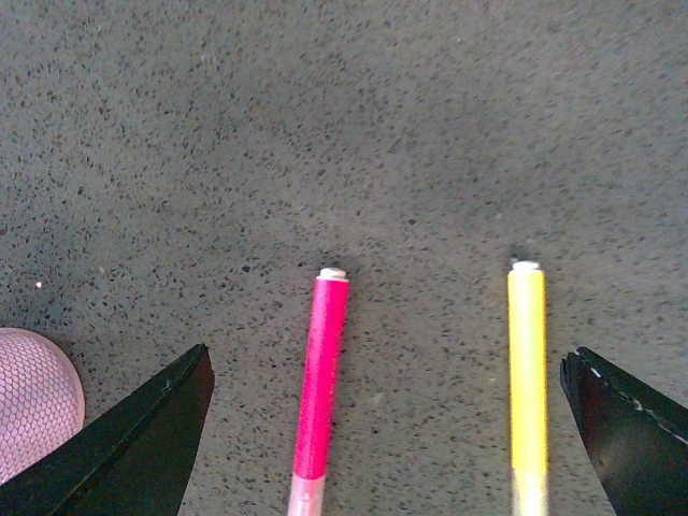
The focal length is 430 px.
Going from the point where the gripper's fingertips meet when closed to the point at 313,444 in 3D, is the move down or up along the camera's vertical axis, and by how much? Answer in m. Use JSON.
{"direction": "down", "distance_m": 0.060}

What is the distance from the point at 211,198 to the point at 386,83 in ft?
0.35

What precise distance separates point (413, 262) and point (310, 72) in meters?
0.11

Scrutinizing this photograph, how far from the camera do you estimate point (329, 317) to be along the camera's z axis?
7.82 inches

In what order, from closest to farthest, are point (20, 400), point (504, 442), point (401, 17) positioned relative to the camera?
1. point (20, 400)
2. point (504, 442)
3. point (401, 17)

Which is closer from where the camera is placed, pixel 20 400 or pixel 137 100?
pixel 20 400

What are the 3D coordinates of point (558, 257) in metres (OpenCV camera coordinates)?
(0.105, -0.003, 0.209)

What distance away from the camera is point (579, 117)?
0.22m

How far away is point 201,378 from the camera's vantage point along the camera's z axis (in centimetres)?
9.5

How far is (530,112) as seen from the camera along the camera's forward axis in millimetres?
217

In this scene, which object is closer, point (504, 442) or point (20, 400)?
point (20, 400)

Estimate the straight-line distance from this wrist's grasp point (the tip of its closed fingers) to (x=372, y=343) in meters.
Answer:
0.11

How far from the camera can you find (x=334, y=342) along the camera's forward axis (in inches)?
7.81

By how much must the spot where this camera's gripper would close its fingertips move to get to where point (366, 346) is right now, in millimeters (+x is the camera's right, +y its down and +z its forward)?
(3, 18, 108)

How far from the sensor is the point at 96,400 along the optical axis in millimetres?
210

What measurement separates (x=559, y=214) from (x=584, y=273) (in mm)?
31

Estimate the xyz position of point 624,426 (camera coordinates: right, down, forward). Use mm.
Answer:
(52, 31, 80)

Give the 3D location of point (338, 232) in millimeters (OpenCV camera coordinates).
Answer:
(-3, -15, 214)

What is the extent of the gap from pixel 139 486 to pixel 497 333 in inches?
6.82

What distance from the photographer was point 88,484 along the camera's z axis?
6.0 centimetres

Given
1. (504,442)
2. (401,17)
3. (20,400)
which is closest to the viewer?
(20,400)

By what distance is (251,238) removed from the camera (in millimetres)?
215

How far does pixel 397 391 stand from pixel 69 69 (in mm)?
241

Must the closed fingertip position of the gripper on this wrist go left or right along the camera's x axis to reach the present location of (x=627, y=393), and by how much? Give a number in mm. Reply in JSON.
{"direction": "right", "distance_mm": 45}

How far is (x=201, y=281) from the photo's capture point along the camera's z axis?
0.702ft

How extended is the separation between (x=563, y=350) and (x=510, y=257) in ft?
0.17
